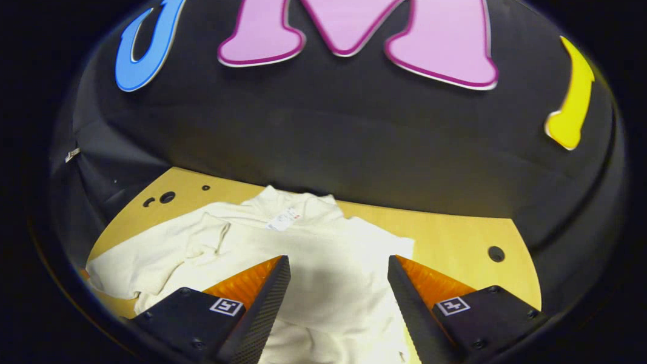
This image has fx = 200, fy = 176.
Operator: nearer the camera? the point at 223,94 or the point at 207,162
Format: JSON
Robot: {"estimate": "point at 223,94"}
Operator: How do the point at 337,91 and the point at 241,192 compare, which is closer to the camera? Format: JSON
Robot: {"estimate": "point at 337,91"}
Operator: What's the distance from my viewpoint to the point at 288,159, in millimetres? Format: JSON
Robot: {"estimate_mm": 350}
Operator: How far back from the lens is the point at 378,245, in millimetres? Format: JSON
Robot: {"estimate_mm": 323}
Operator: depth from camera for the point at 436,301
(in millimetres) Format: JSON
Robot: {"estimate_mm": 70}
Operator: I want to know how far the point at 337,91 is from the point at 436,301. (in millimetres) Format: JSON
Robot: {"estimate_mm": 257}
